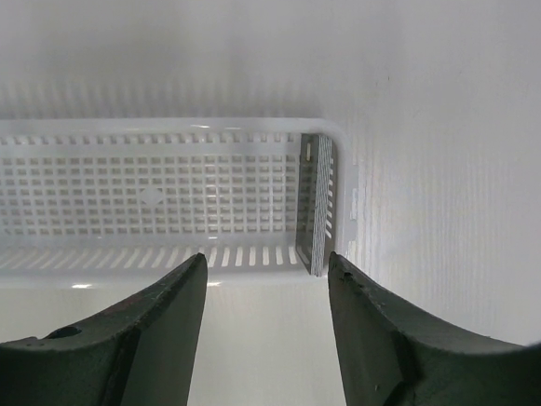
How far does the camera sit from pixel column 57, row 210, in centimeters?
26.9 cm.
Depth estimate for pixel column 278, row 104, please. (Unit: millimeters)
258 mm.
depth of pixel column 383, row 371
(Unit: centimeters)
7.7 cm.
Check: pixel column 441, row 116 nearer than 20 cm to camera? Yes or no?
No.
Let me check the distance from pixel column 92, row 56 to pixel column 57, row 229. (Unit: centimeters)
12.7 cm.
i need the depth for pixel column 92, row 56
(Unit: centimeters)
24.9 cm.
